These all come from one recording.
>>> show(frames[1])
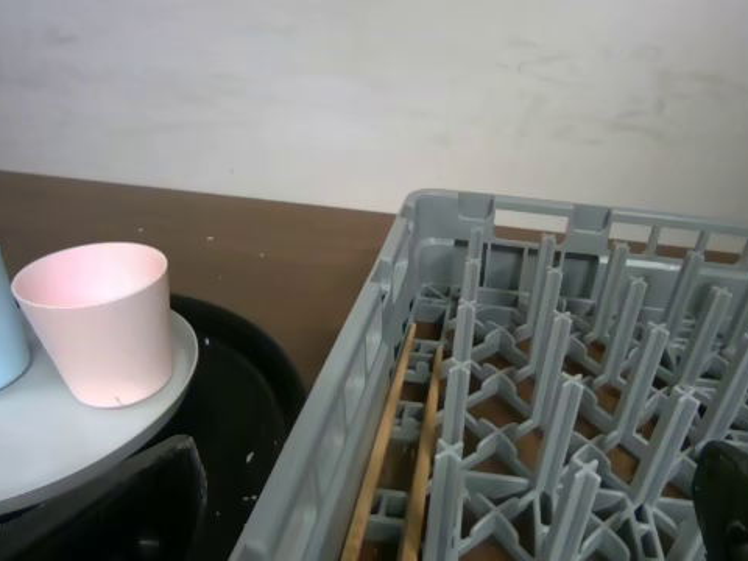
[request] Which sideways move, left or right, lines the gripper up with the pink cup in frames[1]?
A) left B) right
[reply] A
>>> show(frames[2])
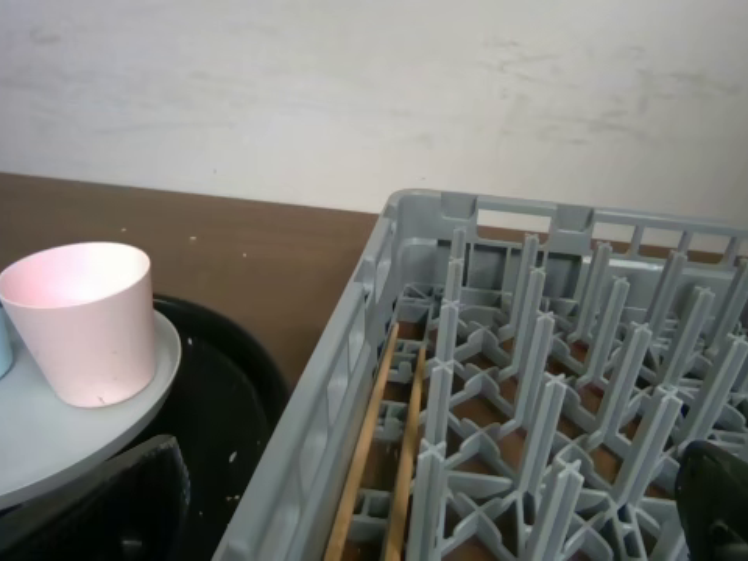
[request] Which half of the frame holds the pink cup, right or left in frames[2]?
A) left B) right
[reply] A
